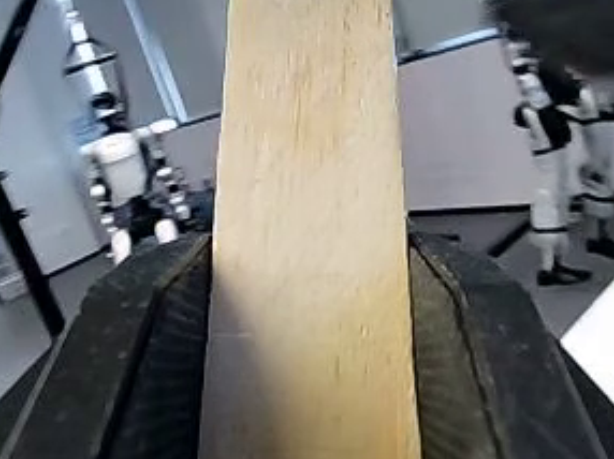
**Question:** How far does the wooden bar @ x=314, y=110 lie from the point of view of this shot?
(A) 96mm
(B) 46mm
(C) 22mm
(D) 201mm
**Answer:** (A) 96mm

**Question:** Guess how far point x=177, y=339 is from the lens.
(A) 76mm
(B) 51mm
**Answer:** (A) 76mm

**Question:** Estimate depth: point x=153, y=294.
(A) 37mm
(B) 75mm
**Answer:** (B) 75mm

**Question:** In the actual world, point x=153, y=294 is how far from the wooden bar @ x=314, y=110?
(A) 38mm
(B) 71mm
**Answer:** (A) 38mm

